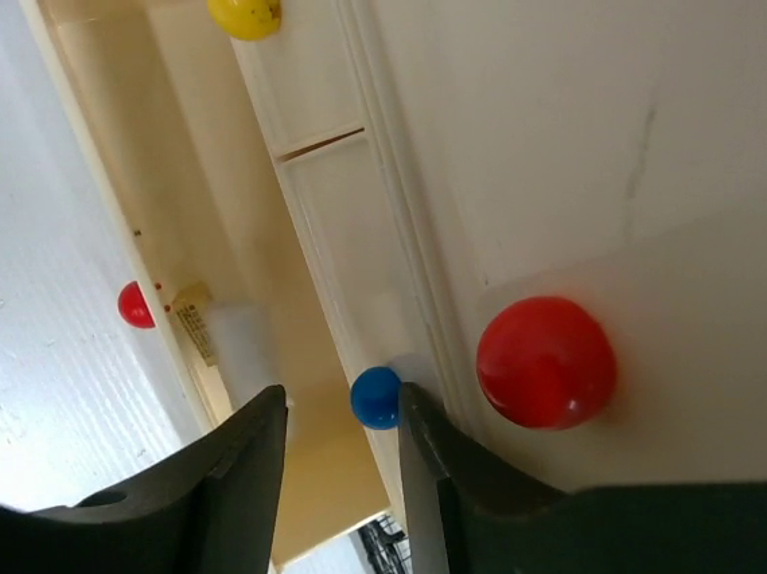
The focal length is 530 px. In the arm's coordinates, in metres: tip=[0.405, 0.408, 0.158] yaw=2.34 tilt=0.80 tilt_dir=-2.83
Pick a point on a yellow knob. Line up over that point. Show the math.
Yellow knob: at (245, 19)
Where the gripper would land: (243, 326)
Error right in the picture ≈ -0.023 m
Error up in the picture ≈ 0.094 m
Picture right, in the arm's axes = (cos(yaw), sin(yaw)) = (cos(2.34), sin(2.34)) = (-0.696, 0.718)
Picture up, in the arm's axes = (-sin(yaw), cos(yaw)) = (-0.718, -0.696)
Move = error right * picture right + error up * picture up = -0.023 * (-0.696, 0.718) + 0.094 * (-0.718, -0.696) = (-0.051, -0.082) m
New position = tip + move = (0.405, 0.408) + (-0.051, -0.082) = (0.354, 0.326) m
Length of the move = sqrt((-0.051)^2 + (-0.082)^2) = 0.097 m
Already lined up (within 0.02 m)? 0.097 >= 0.02, so no
